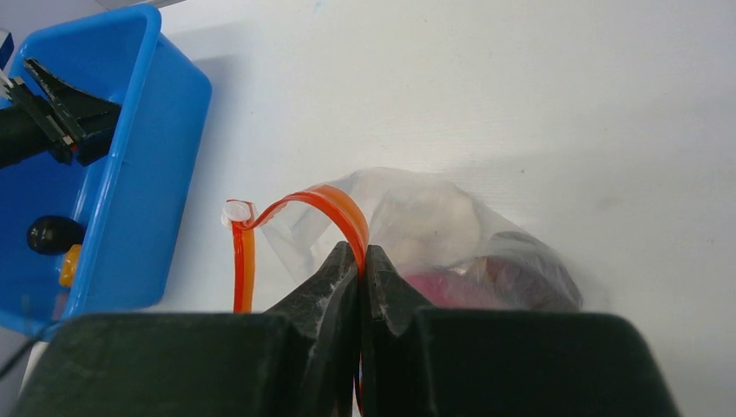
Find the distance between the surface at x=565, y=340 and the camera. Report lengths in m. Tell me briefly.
Roughly 0.03 metres from the viewpoint.
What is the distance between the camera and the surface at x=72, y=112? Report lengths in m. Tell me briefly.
Its depth is about 0.42 metres.
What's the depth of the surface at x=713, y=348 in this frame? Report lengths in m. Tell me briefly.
About 0.27 metres.
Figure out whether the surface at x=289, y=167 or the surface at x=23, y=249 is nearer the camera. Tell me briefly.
The closer one is the surface at x=289, y=167.
